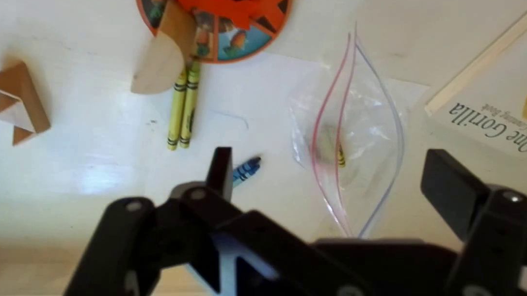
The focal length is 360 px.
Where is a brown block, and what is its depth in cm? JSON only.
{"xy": [23, 104], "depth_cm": 23.8}
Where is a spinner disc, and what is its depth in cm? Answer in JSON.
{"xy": [230, 18], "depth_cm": 22.7}
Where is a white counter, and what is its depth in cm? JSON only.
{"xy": [58, 199], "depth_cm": 34.6}
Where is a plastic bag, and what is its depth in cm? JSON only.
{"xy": [369, 141], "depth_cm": 34.5}
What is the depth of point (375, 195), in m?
0.416
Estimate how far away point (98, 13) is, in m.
0.221
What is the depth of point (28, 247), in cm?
39.5
